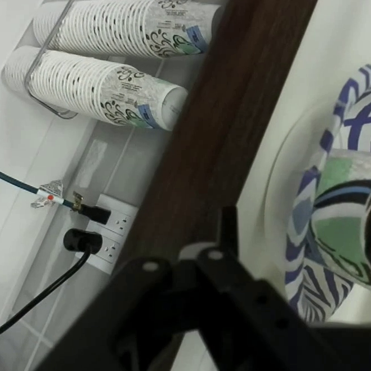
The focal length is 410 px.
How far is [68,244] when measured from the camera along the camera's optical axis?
0.661 meters

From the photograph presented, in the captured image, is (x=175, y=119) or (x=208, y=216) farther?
(x=175, y=119)

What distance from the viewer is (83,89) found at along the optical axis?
2.019 ft

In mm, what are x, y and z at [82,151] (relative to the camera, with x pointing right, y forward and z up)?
(-193, 804, 65)

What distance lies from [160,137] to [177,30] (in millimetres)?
189

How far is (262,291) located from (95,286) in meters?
0.620

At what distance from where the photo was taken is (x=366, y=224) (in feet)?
0.549

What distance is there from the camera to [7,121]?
31.20 inches

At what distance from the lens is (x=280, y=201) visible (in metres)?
0.211

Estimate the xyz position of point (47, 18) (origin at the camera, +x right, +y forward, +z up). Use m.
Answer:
(-0.238, 0.749, 0.292)

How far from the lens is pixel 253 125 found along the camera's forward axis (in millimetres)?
202

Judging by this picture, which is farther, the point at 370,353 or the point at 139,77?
the point at 139,77

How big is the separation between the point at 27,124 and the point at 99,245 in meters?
0.304

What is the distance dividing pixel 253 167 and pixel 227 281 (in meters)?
0.100

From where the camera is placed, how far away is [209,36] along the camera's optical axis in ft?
1.844

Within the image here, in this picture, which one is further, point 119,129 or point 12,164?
point 12,164

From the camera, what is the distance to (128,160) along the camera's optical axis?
0.734 m
